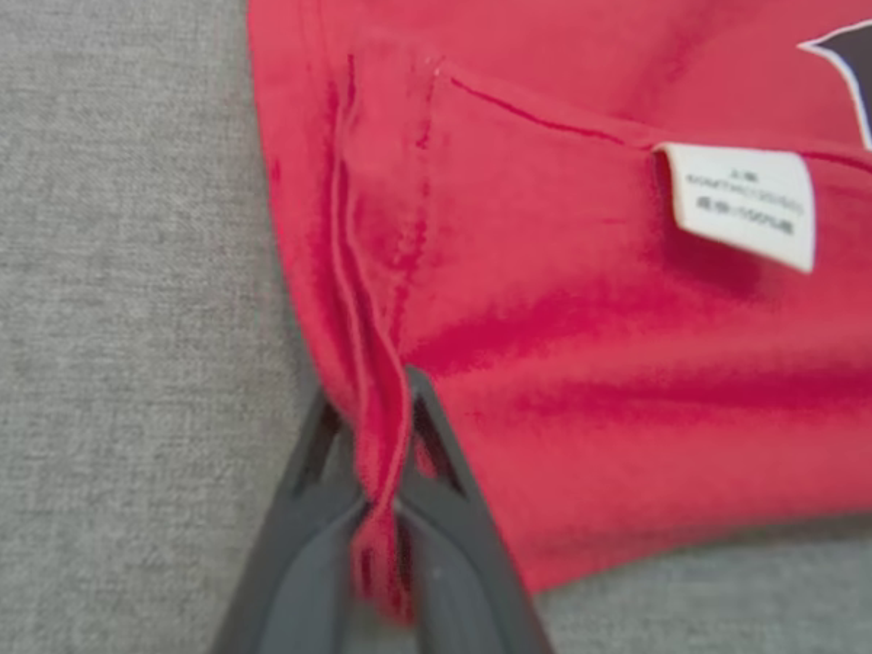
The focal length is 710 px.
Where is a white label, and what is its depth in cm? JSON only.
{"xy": [739, 189], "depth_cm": 13.2}
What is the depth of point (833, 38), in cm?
18.5
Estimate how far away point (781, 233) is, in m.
0.127
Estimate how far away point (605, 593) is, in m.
0.107
